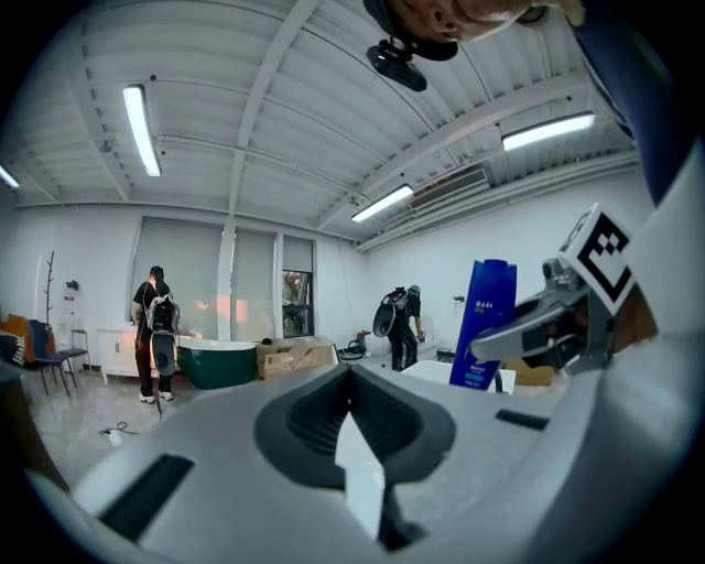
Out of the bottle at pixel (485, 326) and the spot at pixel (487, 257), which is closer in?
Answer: the bottle at pixel (485, 326)
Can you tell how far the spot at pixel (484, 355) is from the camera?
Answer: 0.12 m
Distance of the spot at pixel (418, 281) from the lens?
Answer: 3.33 m
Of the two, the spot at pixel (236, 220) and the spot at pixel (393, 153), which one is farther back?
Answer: the spot at pixel (236, 220)
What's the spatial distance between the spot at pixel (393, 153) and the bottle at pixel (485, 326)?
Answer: 2.36 m
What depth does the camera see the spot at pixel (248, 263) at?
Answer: 2.79 m
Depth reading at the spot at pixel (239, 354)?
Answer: 1.87 m
